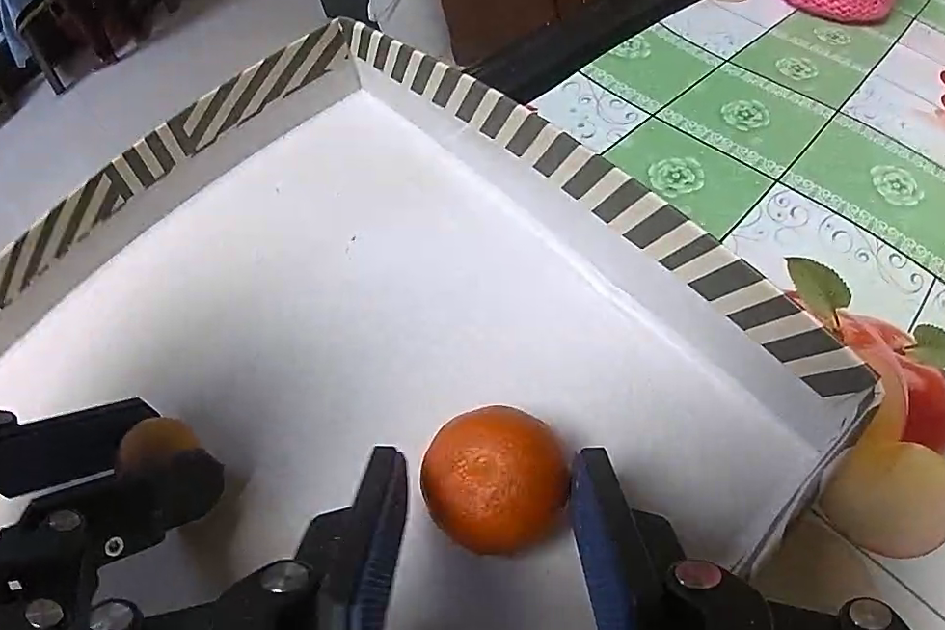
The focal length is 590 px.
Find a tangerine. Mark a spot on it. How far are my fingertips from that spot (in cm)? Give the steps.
Where the fingertips would meet: pixel (488, 475), depth ≈ 12.9 cm
Tangerine: pixel (497, 468), depth ≈ 11.8 cm
Ahead = object depth - fingertip depth = 11.8 - 12.9 = -1.1 cm
Right of the fingertips ≈ 0.2 cm
Down from the fingertips ≈ -0.5 cm
Straight-line distance = sqrt(ahead^2 + right^2 + down^2) = sqrt((-1.1)^2 + 0.2^2 + (-0.5)^2) = 1.2 cm
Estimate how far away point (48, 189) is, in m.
1.886
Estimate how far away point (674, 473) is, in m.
0.137
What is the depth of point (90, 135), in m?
2.072
